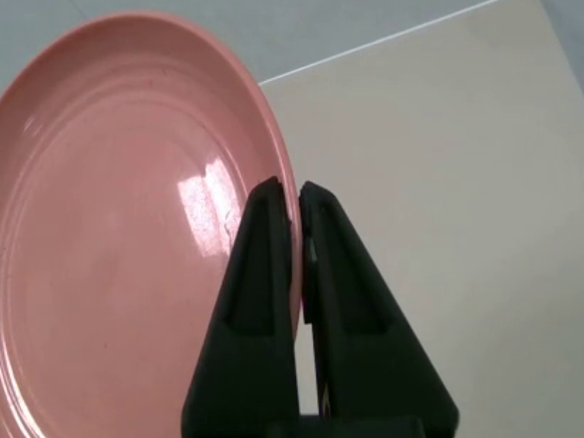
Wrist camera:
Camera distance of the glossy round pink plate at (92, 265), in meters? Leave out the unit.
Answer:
0.161
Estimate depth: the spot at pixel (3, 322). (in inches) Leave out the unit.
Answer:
6.7
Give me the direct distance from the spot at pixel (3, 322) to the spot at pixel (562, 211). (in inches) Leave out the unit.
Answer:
14.9
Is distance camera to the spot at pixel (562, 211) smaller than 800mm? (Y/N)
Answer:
Y
